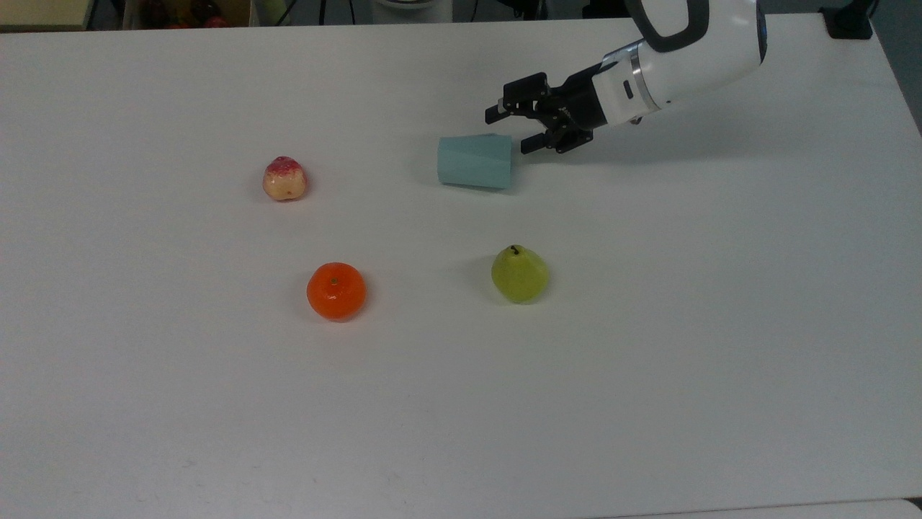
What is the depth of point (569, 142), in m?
0.91
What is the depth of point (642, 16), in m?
0.72
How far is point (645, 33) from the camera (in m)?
0.73
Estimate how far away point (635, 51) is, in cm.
76.2
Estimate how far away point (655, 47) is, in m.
0.74
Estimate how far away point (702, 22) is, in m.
0.70
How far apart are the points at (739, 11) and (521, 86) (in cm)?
26.1
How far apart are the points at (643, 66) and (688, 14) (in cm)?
7.8
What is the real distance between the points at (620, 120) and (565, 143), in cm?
17.5
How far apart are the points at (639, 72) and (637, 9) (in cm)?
7.2
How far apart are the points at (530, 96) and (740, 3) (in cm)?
25.7
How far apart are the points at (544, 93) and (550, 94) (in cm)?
1.6
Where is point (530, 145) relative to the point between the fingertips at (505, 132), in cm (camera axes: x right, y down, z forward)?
3.8, 1.5, 2.1
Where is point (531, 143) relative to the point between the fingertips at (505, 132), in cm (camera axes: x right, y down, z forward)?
4.0, 1.2, 2.1
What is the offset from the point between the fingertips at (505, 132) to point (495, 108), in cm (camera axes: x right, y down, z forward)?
-1.7, -2.3, -5.2
